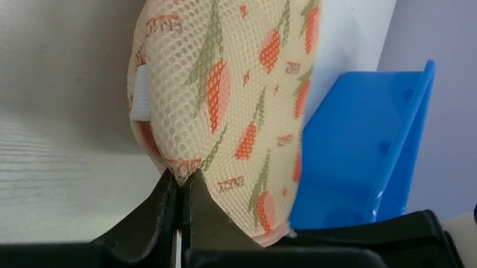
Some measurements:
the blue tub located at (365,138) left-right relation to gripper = Right.
